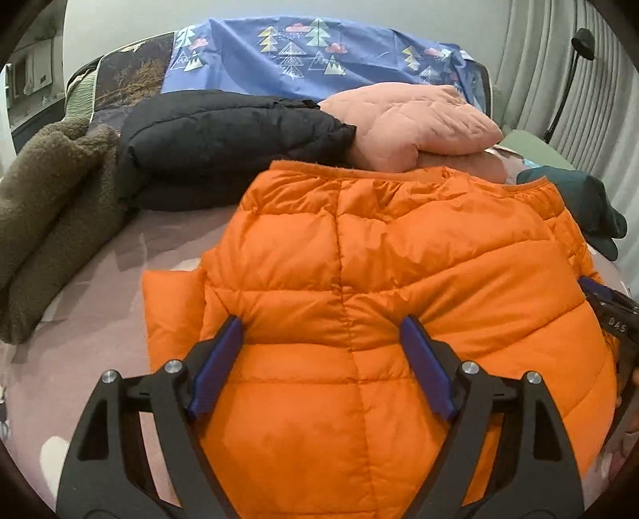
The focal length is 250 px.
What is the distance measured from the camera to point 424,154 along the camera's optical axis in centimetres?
22.2

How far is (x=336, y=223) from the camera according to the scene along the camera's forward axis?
0.443ft

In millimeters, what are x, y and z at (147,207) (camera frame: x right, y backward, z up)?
(-151, -176, 42)

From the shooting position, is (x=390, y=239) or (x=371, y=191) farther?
(x=371, y=191)

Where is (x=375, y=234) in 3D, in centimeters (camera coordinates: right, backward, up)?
(3.2, -12.9, 1.1)

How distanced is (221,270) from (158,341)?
5.1cm

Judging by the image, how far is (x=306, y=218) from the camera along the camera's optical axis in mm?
136

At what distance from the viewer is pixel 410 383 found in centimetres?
9.2

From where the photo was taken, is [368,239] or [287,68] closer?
[368,239]

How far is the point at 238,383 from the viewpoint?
0.300ft

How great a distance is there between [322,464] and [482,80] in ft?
4.658

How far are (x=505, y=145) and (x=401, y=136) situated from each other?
113.2 cm

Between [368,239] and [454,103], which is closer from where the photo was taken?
[368,239]

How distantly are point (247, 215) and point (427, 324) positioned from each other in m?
0.116

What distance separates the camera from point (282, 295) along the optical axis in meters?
0.113

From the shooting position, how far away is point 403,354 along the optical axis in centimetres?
10.4

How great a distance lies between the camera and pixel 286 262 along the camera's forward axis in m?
0.117
